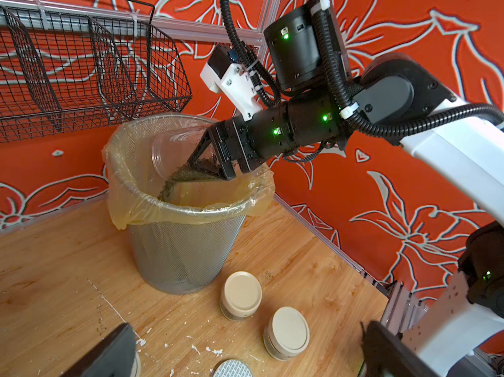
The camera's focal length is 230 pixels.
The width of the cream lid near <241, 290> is eight centimetres.
